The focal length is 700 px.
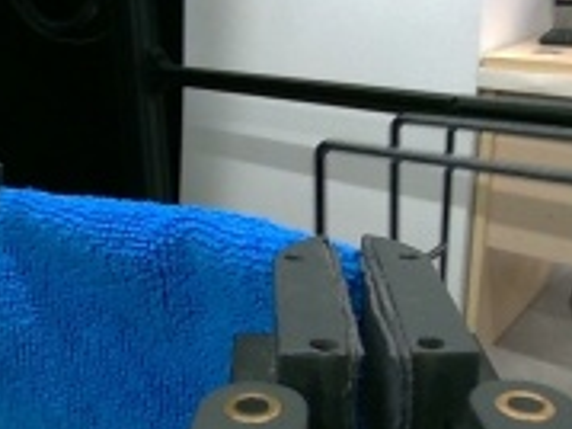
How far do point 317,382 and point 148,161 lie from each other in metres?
1.642

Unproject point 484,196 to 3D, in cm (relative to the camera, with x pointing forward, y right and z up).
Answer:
(155.1, 44.2, 3.8)

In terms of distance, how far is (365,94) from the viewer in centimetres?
127.5

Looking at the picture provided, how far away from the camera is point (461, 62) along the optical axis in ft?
4.747

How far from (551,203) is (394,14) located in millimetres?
520

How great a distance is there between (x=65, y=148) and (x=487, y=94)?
0.987m

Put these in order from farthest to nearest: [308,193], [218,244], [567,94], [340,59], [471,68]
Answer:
[308,193] > [340,59] > [471,68] > [567,94] > [218,244]

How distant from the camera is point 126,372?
0.168 meters

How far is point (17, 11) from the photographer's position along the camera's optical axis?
153.2cm

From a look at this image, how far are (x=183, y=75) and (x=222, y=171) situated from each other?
45.1 cm

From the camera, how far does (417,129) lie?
1547 millimetres

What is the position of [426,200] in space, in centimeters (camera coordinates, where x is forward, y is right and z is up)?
(159.9, 32.3, 3.2)

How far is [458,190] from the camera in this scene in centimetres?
155.2

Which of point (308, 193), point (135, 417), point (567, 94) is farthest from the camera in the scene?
point (308, 193)

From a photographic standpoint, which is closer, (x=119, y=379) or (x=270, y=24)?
(x=119, y=379)

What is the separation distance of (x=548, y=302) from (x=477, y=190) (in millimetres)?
627

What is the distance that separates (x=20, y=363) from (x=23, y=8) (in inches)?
59.03

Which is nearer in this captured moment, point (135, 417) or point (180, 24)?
point (135, 417)

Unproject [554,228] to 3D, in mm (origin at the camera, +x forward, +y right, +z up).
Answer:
(1465, 567, -31)

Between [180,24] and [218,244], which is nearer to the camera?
[218,244]

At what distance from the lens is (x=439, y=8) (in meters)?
1.445

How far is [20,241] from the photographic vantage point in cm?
18.3

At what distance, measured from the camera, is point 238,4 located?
5.775 feet
